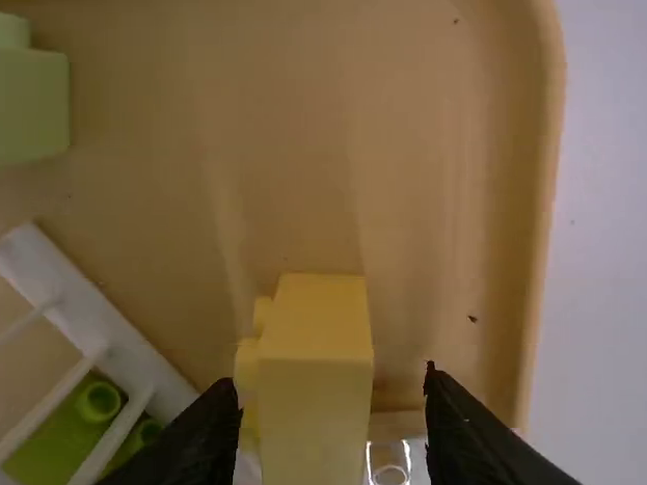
Euclidean distance the spot at pixel 271,126 to the spot at pixel 613,157 (centimeters) = 7.4
Euclidean distance the spot at pixel 358,358 to the spot at pixel 597,184 (centimeters) = 6.7
Euclidean distance the spot at pixel 358,178 to the spot at pixel 140,207 (centimeters) = 5.0
distance from camera to the spot at pixel 358,358 (centimeters) = 6.8
the spot at pixel 358,178 distance from viewpoint (centimeters) = 8.8
range to the spot at pixel 271,126 (centimeters) = 8.5
the spot at pixel 317,437 camera distance (centimeters) = 7.4
the spot at pixel 597,184 depth (from camera) (centimeters) = 8.9
